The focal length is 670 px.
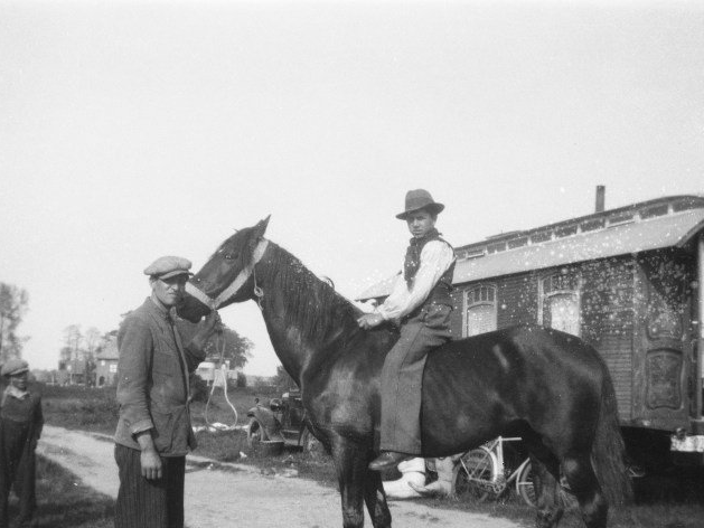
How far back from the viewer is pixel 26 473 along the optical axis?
25.5ft

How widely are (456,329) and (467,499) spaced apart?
4.48 meters

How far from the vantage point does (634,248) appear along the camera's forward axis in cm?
936

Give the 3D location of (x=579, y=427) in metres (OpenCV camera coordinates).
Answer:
(1.69, 1.22, 4.98)

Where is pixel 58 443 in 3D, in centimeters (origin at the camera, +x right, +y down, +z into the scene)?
(-841, 515, 1900)

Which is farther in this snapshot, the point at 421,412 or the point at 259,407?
the point at 259,407

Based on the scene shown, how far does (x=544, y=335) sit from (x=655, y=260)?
16.0ft

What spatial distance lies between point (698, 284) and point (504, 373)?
5.04 meters

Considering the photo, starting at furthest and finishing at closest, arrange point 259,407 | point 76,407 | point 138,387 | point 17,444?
point 76,407 → point 259,407 → point 17,444 → point 138,387

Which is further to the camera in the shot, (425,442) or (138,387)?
(425,442)

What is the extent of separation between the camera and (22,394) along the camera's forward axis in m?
8.22

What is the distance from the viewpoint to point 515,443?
319 inches

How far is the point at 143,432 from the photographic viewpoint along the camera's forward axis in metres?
3.61

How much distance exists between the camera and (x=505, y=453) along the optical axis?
11.2 metres

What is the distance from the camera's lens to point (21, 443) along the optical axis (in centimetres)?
809

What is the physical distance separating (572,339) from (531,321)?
664 centimetres

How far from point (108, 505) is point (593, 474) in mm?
6725

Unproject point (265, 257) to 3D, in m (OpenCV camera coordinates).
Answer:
(-0.69, -0.05, 5.29)

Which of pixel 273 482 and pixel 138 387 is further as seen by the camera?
pixel 273 482

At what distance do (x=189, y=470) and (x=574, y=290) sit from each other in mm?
8327

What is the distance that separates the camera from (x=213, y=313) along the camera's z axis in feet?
16.5

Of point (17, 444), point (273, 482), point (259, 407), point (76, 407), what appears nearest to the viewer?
point (17, 444)

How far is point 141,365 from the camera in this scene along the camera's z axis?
3.73 metres
